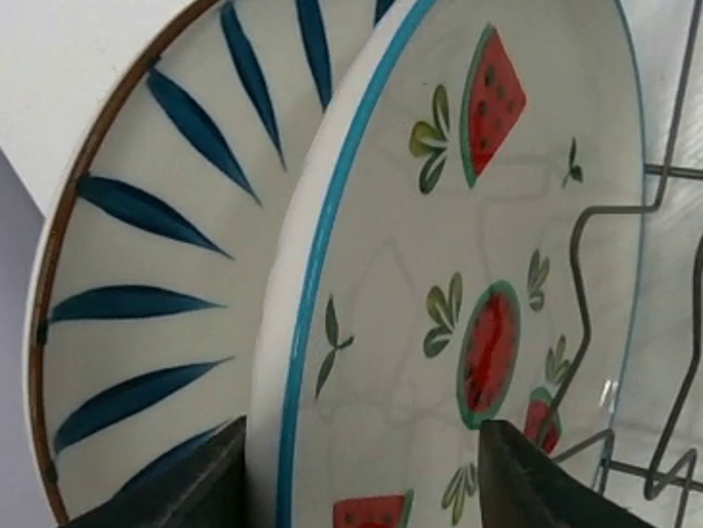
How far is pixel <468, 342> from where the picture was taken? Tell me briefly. The z-distance from the camera to pixel <468, 342> is 0.189 metres.
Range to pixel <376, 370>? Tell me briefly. The depth of pixel <376, 370> is 0.156 metres.
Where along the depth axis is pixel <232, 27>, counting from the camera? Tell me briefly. The depth of pixel <232, 27> is 0.173 metres.
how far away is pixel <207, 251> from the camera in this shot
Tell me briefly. Pixel <207, 251> sits 0.182 metres from the camera.
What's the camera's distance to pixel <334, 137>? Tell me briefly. In this image, the depth of pixel <334, 137> is roughly 0.130 metres.
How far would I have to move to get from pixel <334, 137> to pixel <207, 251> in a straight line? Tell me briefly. The distance from pixel <334, 137> to pixel <207, 251> is 0.064 metres.
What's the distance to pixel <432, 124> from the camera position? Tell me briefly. From where the picture was taken, pixel <432, 124> is about 0.160 metres away.
